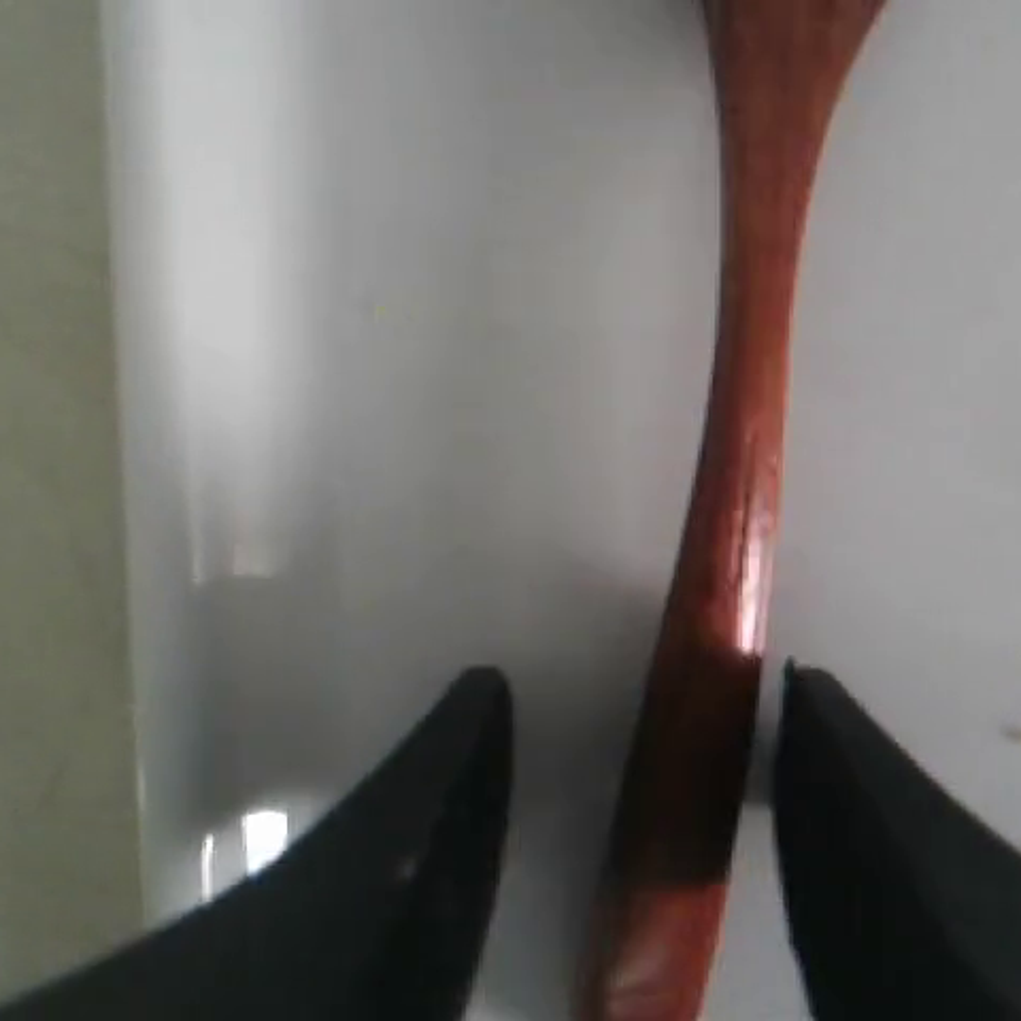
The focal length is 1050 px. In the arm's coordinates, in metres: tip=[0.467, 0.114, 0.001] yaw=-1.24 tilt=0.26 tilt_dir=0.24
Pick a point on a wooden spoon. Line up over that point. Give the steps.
Wooden spoon: pixel (781, 54)
Spot straight below the gripper: (647, 745)
Error right in the image ≈ 0.011 m
Error up in the image ≈ 0.075 m
Image right, in the arm's axes = (cos(yaw), sin(yaw)) = (cos(-1.24), sin(-1.24)) = (0.325, -0.946)
Image up, in the arm's axes = (-sin(yaw), cos(yaw)) = (0.946, 0.325)
Move = error right * image right + error up * image up = 0.011 * (0.325, -0.946) + 0.075 * (0.946, 0.325) = (0.075, 0.014) m
New position = tip + move = (0.467, 0.114) + (0.075, 0.014) = (0.542, 0.128) m
Length of the move = sqrt(0.075^2 + 0.014^2) = 0.076 m
Already lined up (within 0.02 m)? 0.076 >= 0.02, so no
